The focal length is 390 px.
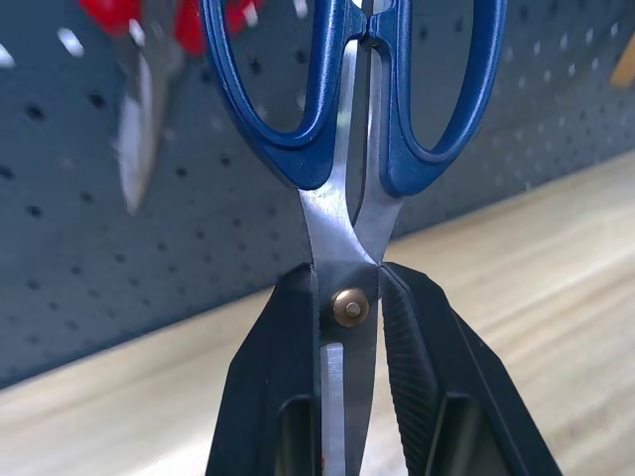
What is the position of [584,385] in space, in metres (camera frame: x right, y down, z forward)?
(0.197, 0.107, 0.283)

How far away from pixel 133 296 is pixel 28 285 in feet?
0.201

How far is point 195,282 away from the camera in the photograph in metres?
0.283

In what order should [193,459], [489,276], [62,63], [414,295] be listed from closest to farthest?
[414,295]
[62,63]
[193,459]
[489,276]

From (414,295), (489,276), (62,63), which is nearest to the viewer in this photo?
(414,295)

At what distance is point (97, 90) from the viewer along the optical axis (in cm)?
16.3

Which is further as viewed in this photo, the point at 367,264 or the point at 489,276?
the point at 489,276

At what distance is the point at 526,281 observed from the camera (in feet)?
1.110

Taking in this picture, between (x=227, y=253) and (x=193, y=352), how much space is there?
0.259 ft

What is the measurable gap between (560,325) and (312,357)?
321mm

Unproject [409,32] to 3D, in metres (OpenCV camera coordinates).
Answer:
(0.022, -0.050, 0.093)

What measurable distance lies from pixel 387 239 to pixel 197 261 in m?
0.197

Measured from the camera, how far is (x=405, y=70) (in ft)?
0.307

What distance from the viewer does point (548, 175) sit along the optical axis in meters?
0.404

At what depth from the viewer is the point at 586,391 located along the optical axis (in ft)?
0.918

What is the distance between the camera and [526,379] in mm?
284

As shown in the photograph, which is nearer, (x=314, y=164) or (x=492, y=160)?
(x=314, y=164)

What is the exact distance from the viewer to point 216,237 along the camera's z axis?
0.262m

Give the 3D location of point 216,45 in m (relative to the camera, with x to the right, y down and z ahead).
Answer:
(-0.020, -0.038, 0.076)

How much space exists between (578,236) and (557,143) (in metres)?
0.092

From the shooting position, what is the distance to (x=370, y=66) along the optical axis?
9.4 centimetres

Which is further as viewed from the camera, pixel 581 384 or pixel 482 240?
pixel 482 240
